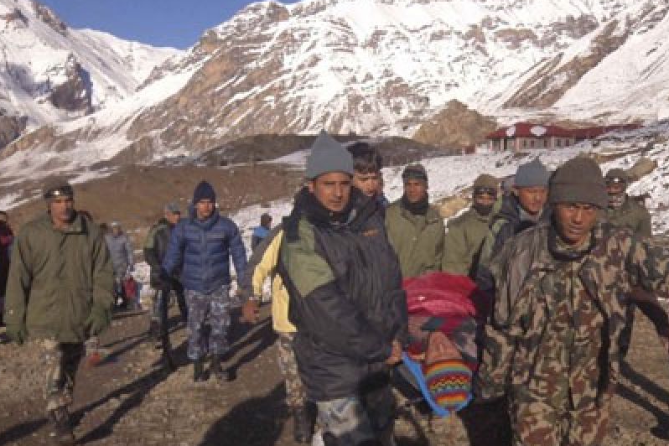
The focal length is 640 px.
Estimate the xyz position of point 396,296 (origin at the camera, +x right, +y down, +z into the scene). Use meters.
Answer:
(0.38, 0.44, 3.83)

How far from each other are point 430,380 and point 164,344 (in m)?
4.56

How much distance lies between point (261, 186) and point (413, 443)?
1365 inches

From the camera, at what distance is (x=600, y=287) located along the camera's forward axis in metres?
3.30

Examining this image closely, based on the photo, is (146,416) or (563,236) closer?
(563,236)

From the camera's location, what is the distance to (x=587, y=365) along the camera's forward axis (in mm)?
3421

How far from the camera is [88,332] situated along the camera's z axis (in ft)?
19.2

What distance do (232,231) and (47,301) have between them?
2157mm

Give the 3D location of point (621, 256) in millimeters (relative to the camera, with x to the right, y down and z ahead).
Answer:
(1536, 178, 3298)

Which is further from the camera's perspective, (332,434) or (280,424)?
(280,424)

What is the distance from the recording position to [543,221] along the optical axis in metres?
3.74

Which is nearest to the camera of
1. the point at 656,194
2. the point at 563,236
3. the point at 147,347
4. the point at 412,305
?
the point at 563,236

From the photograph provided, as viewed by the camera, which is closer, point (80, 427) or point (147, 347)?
point (80, 427)

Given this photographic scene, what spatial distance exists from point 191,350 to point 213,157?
64949 mm

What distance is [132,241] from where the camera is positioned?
2871 centimetres

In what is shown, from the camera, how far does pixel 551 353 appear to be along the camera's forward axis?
3.41m

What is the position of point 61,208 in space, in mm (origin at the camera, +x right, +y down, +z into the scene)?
(-2283, -124, 5690)

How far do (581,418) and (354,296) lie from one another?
145cm

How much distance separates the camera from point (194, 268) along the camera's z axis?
23.3ft

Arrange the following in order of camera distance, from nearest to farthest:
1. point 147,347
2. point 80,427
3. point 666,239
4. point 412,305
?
1. point 412,305
2. point 80,427
3. point 147,347
4. point 666,239

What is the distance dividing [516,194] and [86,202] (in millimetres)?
34063

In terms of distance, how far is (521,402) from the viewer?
351 cm

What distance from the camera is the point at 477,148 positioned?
71501 millimetres
